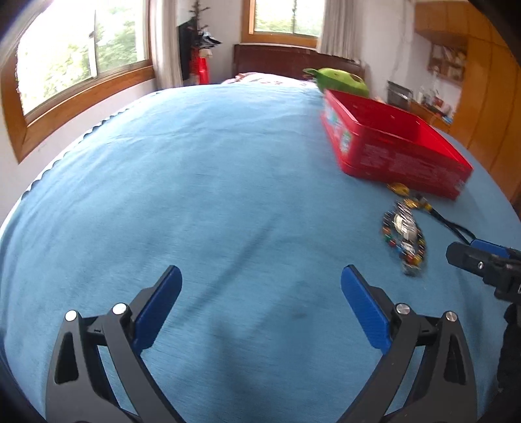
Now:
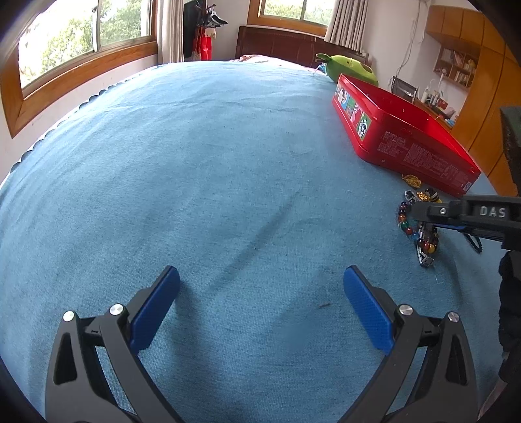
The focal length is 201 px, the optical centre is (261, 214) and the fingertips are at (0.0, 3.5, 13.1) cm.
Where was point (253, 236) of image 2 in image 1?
[236, 256]
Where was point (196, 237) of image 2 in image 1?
[188, 258]
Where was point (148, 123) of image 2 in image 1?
[146, 155]
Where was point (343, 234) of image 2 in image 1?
[321, 250]
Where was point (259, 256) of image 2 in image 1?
[241, 273]
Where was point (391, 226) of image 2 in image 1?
[372, 237]
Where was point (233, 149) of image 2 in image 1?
[221, 177]
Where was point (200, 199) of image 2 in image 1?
[191, 226]
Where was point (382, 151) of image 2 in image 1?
[365, 164]
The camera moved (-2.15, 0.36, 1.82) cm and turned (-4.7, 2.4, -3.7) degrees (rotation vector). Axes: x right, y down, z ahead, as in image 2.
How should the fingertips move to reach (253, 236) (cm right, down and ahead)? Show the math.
In image 1: (236, 256)
Lens distortion: small
With the camera's turn undone = (236, 256) rotated by (4.7, -2.4, 3.7) degrees = (226, 237)
Shift in x = 226 − 253 = -27 px
Pixels from centre = 226 − 261 = -35 px
Depth = (focal length × move right − pixels from centre × move ahead) ÷ shift = (201 × (-2.15) − (-35) × 1.82) ÷ (-27) = (-432.15 − (-63.7)) ÷ (-27) = -368.45 ÷ (-27) = 13.6 cm
Right of the camera = (x − centre x) × depth ÷ focal length = (253 − 261) × 13.6 ÷ 201 = -0.5 cm
Down from the camera = (y − centre y) × depth ÷ focal length = (236 − 214) × 13.6 ÷ 201 = 1.5 cm
From the fingertips = (right, down, depth) − fingertips = (-0.5, 1.5, 13.6) − (0.0, 3.5, 13.1) = (-0.5, -2.0, 0.5) cm
Between the fingers? maybe
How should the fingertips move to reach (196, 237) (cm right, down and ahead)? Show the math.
In image 1: (188, 258)
Lens distortion: too large to triangulate
Depth by eye ≈ 12.7 cm
Right of the camera ≈ -4.3 cm
Down from the camera ≈ 1.5 cm
From the fingertips = (right, down, depth) − fingertips = (-4.3, 1.5, 12.7) − (0.0, 3.5, 13.1) = (-4.3, -2.0, -0.4) cm
Between the fingers? no
